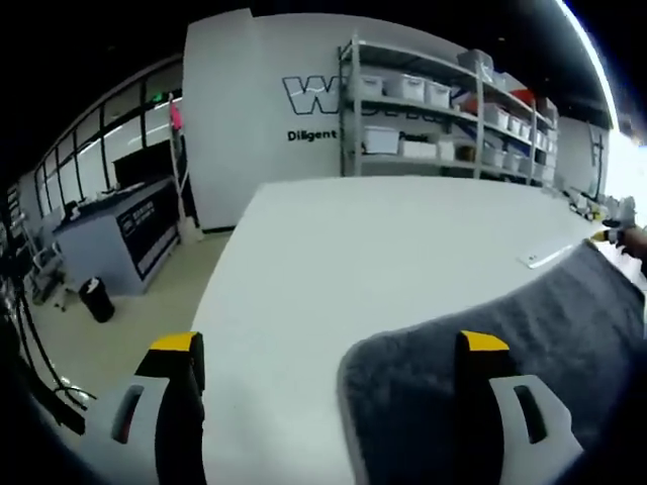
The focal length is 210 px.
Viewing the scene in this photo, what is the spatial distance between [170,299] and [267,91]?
2.126 metres

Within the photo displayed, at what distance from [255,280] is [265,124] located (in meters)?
2.197

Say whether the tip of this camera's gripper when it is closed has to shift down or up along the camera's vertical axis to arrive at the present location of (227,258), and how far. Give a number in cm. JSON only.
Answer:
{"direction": "up", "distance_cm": 2.7}

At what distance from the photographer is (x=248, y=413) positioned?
101 mm

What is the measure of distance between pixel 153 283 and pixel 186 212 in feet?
2.869

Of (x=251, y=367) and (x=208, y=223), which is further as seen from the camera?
(x=208, y=223)

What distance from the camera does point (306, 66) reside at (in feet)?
5.606

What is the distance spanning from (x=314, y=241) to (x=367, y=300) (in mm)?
137

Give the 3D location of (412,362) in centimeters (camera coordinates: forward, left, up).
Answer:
(12.7, -6.1, -8.6)

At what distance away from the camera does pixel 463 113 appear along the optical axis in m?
1.564

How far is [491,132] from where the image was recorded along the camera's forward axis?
2359 mm

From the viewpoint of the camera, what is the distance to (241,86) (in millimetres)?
1664

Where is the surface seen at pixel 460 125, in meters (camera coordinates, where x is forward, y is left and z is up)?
(2.248, -1.857, 1.619)

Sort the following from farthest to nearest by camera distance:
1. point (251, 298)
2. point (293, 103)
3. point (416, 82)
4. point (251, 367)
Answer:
point (293, 103) > point (416, 82) > point (251, 298) > point (251, 367)

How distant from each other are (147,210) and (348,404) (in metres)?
1.930

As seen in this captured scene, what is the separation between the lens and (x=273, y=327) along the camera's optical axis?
17.4 cm

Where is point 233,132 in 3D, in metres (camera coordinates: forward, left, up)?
(1.879, 0.987, 1.137)

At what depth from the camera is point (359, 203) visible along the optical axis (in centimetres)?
46.6

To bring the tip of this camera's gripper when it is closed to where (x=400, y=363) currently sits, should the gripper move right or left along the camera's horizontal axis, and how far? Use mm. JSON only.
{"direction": "right", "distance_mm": 55}

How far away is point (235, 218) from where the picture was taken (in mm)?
2290

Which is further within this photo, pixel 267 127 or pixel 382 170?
pixel 382 170

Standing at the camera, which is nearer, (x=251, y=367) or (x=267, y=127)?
(x=251, y=367)

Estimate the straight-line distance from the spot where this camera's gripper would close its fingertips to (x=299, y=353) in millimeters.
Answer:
50

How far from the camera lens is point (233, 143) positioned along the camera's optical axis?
193.5 centimetres

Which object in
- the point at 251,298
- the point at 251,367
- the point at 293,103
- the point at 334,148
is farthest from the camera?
the point at 334,148

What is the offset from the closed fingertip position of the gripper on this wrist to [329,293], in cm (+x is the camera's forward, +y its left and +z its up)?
(9.0, -0.4, -0.2)

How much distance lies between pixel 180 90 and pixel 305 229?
8.663 feet
